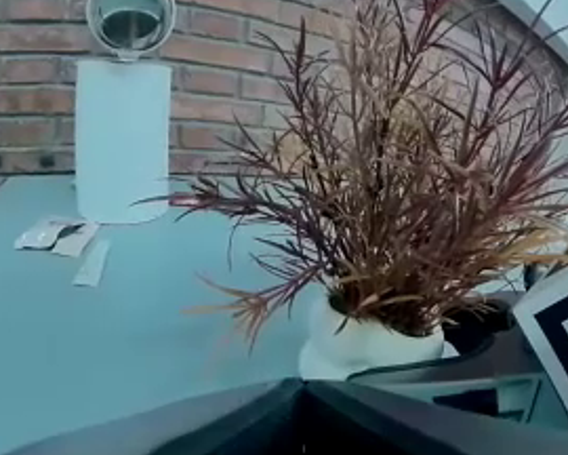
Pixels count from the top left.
Which is the closer of the two, the point at (221, 133) or the point at (165, 34)?
The point at (165, 34), I think.
Between the point at (167, 373) and the point at (268, 26), what's the distance? (in m)
approx 0.666 m
Does the camera see the point at (217, 321) at a greater distance than the point at (268, 26)?
no
Quick one: the point at (453, 451) nearer the lens than the point at (144, 119)?
yes
Less than 0.1 m from the camera: is that where the point at (167, 373) is?
no
How distant is the point at (144, 119) from the point at (221, 133)? (in m)
Just about 0.294 m.
Distance from the point at (217, 321) to the point at (165, 34)? (in m)
0.431 m
